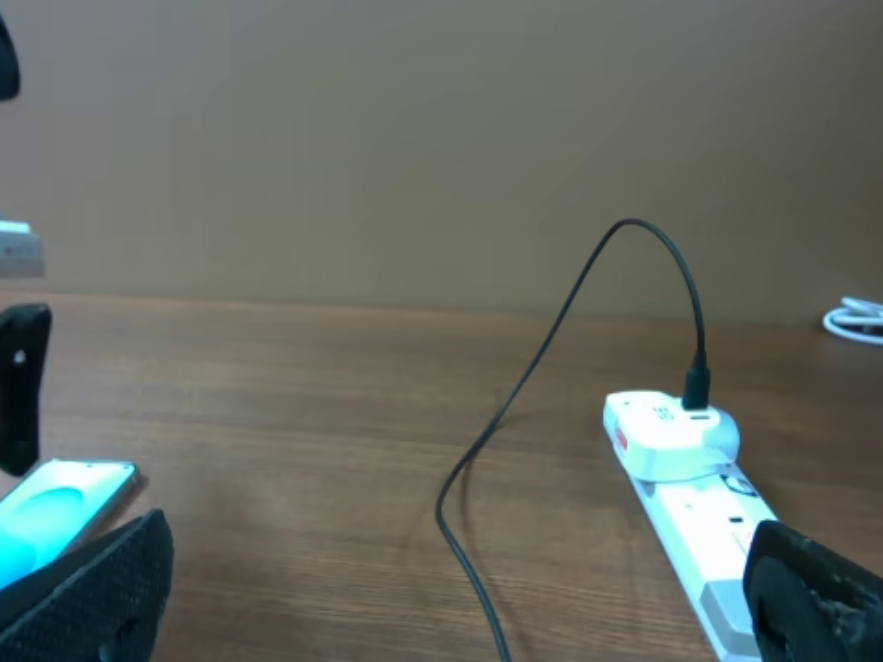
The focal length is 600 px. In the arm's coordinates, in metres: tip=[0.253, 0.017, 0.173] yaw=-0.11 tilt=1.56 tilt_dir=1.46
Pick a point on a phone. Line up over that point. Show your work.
Phone: at (63, 499)
Going straight down, the gripper lands: below the picture
Gap right in the picture ≈ -0.243 m
Gap up in the picture ≈ 0.215 m
Picture right, in the arm's axes = (cos(yaw), sin(yaw)) = (cos(-0.11), sin(-0.11)) = (0.994, -0.110)
Picture up, in the arm's axes = (-sin(yaw), cos(yaw)) = (0.110, 0.994)
Move = gap right × picture right + gap up × picture up = -0.243 × (0.994, -0.110) + 0.215 × (0.110, 0.994) = (-0.218, 0.240) m
Target = tip + move = (0.253, 0.017) + (-0.218, 0.240) = (0.035, 0.257) m
Distance to move = √((-0.218)² + 0.240²) = 0.324 m
Lined up to begin with (within 0.02 m)? 0.324 ≥ 0.02, so no
